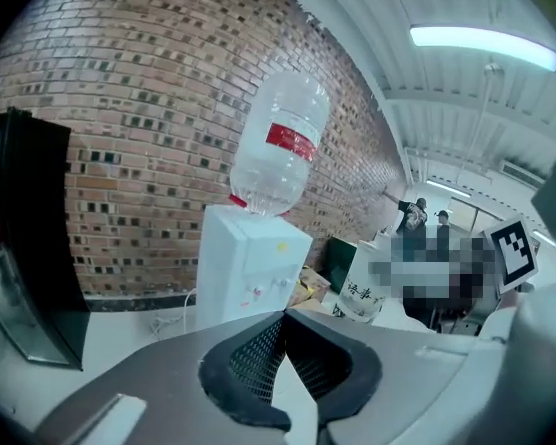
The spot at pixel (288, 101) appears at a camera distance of thirty-three centimetres.
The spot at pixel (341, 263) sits one hundred fifty-five centimetres from the camera.
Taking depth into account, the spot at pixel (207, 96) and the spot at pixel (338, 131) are one hundred seven centimetres apart.
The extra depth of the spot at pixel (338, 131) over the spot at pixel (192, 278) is twenty-nine centimetres.
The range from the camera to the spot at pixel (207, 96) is fifty-eight centimetres.
